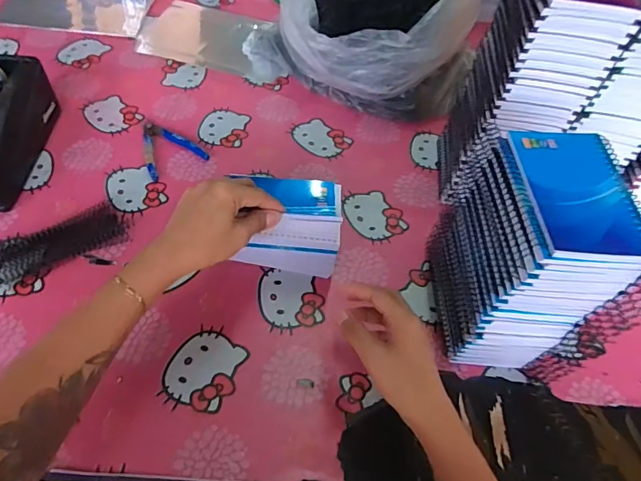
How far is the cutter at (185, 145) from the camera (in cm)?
64.2
